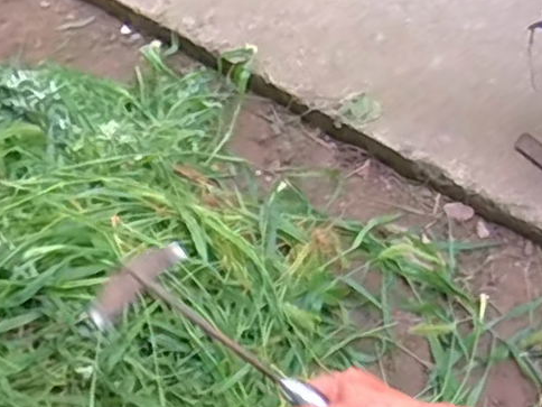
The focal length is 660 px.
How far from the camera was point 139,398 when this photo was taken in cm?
77.9

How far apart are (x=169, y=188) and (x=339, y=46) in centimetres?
43.2

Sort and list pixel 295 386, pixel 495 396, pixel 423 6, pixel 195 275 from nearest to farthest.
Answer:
pixel 295 386
pixel 495 396
pixel 195 275
pixel 423 6

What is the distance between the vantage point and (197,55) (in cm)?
125.5

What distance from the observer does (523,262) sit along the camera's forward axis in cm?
92.3

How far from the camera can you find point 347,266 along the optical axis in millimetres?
945

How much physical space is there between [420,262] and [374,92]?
0.337m

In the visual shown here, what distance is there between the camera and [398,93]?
3.693 ft

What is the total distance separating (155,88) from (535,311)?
71.3cm

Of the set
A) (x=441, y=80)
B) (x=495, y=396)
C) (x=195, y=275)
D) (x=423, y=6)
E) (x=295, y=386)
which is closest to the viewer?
(x=295, y=386)

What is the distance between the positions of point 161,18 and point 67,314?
642 millimetres

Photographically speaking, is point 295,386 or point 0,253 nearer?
point 295,386

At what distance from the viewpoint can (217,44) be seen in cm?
122.0

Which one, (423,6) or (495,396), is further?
(423,6)

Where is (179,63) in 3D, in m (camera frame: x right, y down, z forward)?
(-0.160, -0.253, 1.281)

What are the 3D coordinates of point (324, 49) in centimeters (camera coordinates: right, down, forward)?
(9.8, -26.9, 120.1)

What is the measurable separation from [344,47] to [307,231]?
40.9 centimetres

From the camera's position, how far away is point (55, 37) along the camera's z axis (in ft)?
4.471

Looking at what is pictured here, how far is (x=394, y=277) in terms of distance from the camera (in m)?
0.921

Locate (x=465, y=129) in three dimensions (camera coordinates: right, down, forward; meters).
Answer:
(0.311, -0.119, 1.044)

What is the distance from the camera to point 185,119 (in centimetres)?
115.4

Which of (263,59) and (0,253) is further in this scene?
(263,59)

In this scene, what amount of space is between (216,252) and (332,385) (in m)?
0.401
